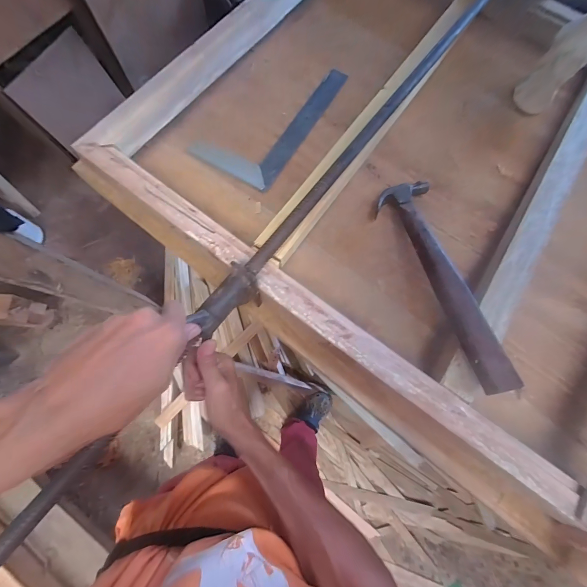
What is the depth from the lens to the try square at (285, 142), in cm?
53.0
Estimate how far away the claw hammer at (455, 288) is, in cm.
40.0
